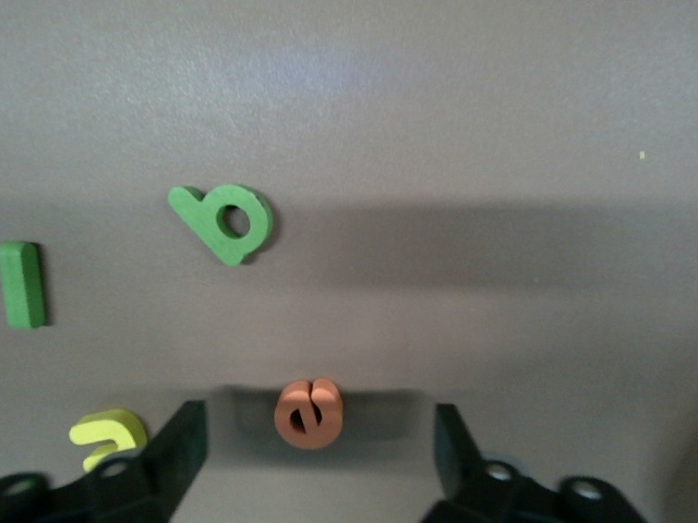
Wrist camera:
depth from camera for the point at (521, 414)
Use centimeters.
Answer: 15.9 cm
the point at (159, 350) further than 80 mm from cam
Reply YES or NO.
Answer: YES
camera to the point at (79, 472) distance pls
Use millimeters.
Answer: 174 mm
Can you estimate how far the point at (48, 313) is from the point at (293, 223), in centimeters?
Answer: 10.0 cm
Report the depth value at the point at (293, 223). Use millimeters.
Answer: 146 mm
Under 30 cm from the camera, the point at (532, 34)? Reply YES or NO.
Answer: YES
